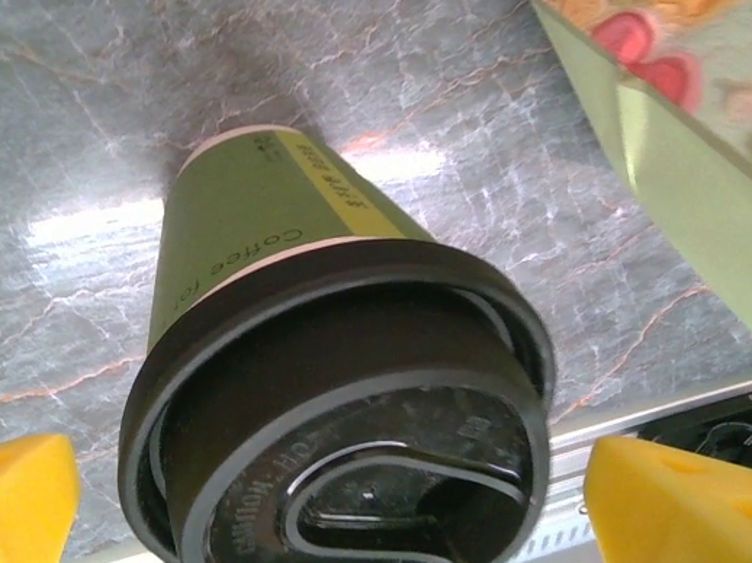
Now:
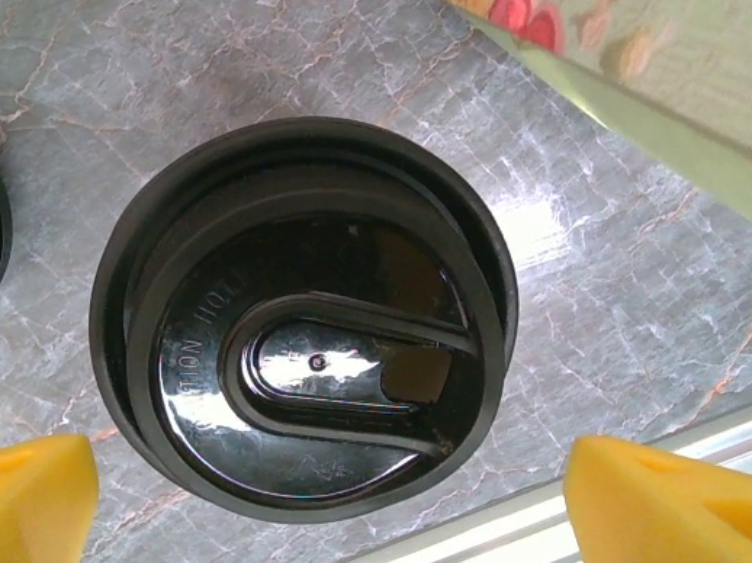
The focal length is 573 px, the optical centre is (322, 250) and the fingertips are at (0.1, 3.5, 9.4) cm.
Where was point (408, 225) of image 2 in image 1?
[509, 399]
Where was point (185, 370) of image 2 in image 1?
[245, 507]
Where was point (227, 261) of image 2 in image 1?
[323, 415]
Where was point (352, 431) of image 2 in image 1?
[379, 550]
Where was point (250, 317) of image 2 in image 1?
[327, 462]
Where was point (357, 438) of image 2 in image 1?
[382, 556]
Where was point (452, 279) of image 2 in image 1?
[522, 437]
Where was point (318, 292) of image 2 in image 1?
[401, 444]
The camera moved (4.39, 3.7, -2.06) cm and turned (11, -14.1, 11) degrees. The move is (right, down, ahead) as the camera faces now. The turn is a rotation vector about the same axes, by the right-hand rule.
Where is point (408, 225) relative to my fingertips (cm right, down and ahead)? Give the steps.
In image 1: (509, 399)
Lens distortion: small
With the camera's turn undone = (509, 399) rotated by (-11, 14.1, -11) degrees = (748, 491)
Disparity in x = 748 - 408 = 340 px
Pixels from centre = 748 - 322 = 426 px
Depth = (focal length × move right - pixels from centre × move ahead) / disparity = (573 × 4.39 - 426 × (-2.06)) / 340 = (2515.47 - (-877.56)) / 340 = 3393.03 / 340 = 10.0 cm
Right of the camera = (x - centre x) × depth / focal length = (408 - 322) × 10.0 / 573 = 1.5 cm
Down from the camera = (y - centre y) × depth / focal length = (225 - 250) × 10.0 / 573 = -0.4 cm
From the fingertips = (right, down, depth) - fingertips = (1.5, -0.4, 10.0) - (0.1, 3.5, 9.4) = (1.4, -3.9, 0.6) cm
Between the fingers? no
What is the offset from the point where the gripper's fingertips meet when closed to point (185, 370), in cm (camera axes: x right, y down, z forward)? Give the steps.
In image 1: (245, 507)
Lens distortion: small
With the camera's turn undone = (245, 507) rotated by (-11, 14.1, -11) degrees = (454, 654)
Disparity in y = 654 - 370 = 284 px
Pixels from centre = 654 - 250 = 404 px
Depth = (focal length × move down - pixels from centre × move ahead) / disparity = (573 × 3.7 - 404 × (-2.06)) / 284 = (2120.1 - (-832.24)) / 284 = 2952.34 / 284 = 10.4 cm
Right of the camera = (x - centre x) × depth / focal length = (185 - 322) × 10.4 / 573 = -2.5 cm
Down from the camera = (y - centre y) × depth / focal length = (370 - 250) × 10.4 / 573 = 2.2 cm
From the fingertips = (right, down, depth) - fingertips = (-2.5, 2.2, 10.4) - (0.1, 3.5, 9.4) = (-2.6, -1.3, 1.0) cm
Between the fingers? maybe
